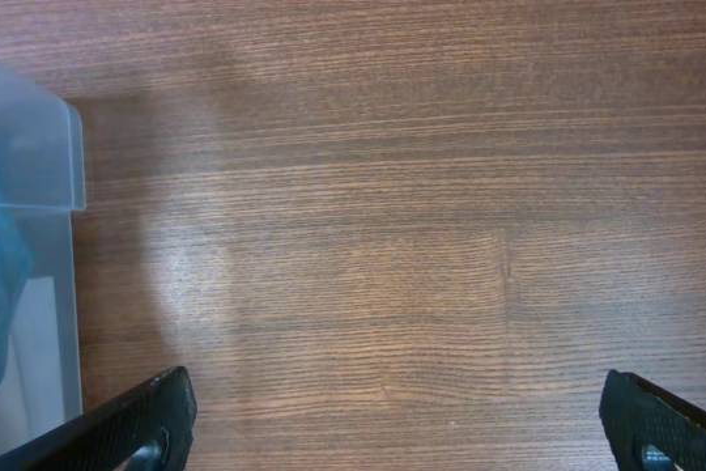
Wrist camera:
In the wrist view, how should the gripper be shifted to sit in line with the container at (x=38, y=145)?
left by 20.3 cm / up by 2.0 cm
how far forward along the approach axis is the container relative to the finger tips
15.5 cm
